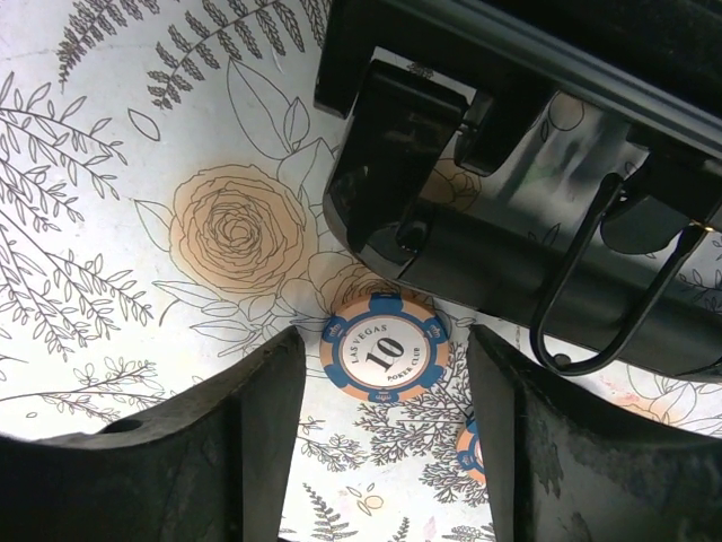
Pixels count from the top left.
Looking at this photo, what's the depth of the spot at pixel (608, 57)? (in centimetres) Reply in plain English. The camera is separated from the spot at pixel (608, 57) by 7.0 cm.
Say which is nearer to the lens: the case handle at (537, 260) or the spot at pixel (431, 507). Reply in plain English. The nearer to the camera, of the case handle at (537, 260) and the spot at pixel (431, 507), is the case handle at (537, 260).
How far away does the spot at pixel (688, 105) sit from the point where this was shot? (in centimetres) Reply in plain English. The spot at pixel (688, 105) sits 7.0 cm from the camera.
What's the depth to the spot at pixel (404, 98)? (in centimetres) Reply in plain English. From the look of it, the spot at pixel (404, 98) is 8.0 cm from the camera.
